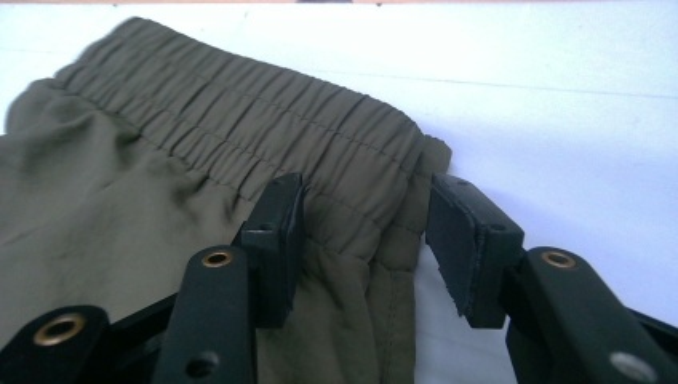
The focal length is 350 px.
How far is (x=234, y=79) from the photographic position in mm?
167

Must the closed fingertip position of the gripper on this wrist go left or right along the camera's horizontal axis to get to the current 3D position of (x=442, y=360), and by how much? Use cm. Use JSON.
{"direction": "right", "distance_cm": 2.3}

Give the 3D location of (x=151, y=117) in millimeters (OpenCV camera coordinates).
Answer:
(-92, -36, 169)

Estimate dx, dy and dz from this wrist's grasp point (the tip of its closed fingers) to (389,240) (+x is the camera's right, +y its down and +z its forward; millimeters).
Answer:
(7, 9, -4)

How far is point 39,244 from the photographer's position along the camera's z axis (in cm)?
14.6

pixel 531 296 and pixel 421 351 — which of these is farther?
pixel 421 351

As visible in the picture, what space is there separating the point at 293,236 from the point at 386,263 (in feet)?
0.114

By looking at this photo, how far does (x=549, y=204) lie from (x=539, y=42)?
76 mm

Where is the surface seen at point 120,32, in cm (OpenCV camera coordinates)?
(-12.4, -9.0, 19.6)

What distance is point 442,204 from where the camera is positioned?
3.53 inches

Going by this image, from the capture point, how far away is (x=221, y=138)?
0.151 metres

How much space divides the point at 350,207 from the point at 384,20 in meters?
0.115

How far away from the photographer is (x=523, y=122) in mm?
133

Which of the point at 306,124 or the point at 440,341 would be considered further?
the point at 306,124

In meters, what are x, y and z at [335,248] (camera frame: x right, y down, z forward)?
(-0.001, 0.017, 0.107)

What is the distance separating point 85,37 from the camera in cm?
24.1

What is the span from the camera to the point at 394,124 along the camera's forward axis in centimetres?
12.5

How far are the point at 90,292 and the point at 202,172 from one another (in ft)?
0.199

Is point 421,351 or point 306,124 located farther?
point 306,124

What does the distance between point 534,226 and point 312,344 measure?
8.2cm

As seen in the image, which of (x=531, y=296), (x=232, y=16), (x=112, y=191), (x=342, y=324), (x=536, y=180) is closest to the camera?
(x=531, y=296)

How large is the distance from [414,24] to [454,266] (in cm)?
13.3

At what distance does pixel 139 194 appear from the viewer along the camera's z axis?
146mm

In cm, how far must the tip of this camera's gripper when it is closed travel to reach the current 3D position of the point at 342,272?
2.2

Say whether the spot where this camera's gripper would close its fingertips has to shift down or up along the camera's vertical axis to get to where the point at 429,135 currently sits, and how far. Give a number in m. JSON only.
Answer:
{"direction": "up", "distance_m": 0.029}

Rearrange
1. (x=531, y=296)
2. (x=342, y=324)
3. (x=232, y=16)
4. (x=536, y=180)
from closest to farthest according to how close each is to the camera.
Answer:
(x=531, y=296) → (x=342, y=324) → (x=536, y=180) → (x=232, y=16)

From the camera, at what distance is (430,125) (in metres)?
0.143
